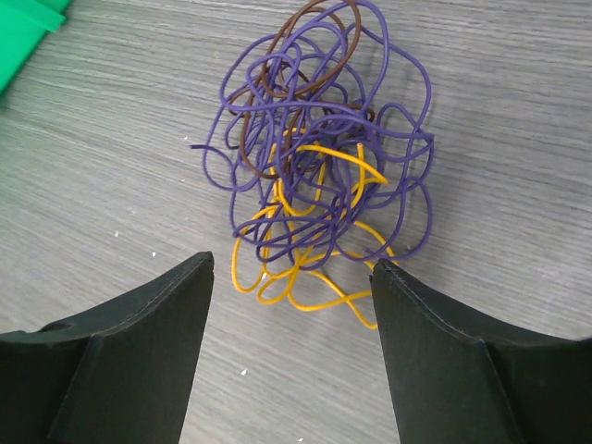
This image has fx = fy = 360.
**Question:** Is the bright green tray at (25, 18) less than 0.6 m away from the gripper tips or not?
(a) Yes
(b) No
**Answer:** a

